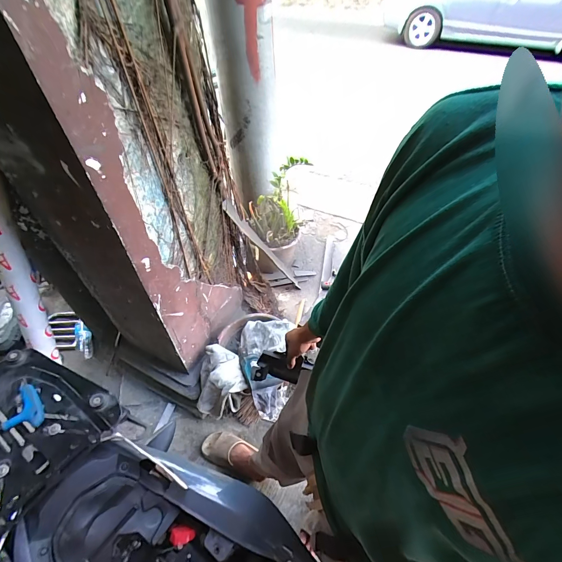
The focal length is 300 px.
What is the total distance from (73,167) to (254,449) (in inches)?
47.22

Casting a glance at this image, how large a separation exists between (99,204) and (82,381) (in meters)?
0.40

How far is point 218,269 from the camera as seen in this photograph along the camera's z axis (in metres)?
1.31

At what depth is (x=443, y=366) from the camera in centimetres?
20.9

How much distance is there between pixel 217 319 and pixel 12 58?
1.11 metres

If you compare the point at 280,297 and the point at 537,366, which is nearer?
the point at 537,366

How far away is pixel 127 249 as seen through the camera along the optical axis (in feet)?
2.66

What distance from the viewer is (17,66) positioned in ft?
1.69

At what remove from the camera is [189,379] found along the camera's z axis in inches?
54.80

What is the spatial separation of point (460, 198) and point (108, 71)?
2.355 ft

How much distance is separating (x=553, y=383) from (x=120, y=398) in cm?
177.3

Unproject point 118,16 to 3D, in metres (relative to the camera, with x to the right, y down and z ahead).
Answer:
(-0.317, -0.515, 0.586)

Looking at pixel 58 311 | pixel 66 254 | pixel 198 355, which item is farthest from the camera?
pixel 58 311

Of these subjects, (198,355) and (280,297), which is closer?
(198,355)

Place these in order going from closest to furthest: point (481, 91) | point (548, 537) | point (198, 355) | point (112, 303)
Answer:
1. point (548, 537)
2. point (481, 91)
3. point (112, 303)
4. point (198, 355)

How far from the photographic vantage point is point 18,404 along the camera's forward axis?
0.54 metres

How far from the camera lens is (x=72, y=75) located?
551 millimetres

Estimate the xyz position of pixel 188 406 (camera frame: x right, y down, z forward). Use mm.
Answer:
(-434, 590, 1423)

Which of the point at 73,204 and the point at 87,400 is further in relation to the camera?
the point at 73,204

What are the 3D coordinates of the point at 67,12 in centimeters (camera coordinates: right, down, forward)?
(-36.1, -45.5, 51.1)

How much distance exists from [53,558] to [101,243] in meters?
0.68

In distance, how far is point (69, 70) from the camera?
0.55m

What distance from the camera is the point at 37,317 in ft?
3.63
